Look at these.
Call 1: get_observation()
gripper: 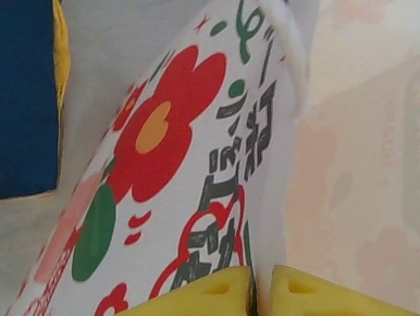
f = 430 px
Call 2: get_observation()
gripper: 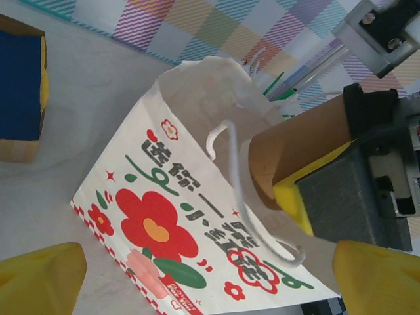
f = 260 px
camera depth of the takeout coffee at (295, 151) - 18cm
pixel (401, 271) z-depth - 7cm
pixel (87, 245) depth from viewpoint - 34cm
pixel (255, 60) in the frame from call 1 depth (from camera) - 14cm
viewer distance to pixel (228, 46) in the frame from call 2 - 71cm
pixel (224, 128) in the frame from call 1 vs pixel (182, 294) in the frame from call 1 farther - pixel (224, 128) in the frame from call 1
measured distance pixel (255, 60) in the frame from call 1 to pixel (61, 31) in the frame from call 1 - 23cm
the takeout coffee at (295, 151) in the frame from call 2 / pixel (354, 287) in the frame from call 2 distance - 11cm
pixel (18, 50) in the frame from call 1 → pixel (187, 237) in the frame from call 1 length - 24cm
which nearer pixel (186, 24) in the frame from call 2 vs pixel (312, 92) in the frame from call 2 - pixel (186, 24) in the frame from call 2
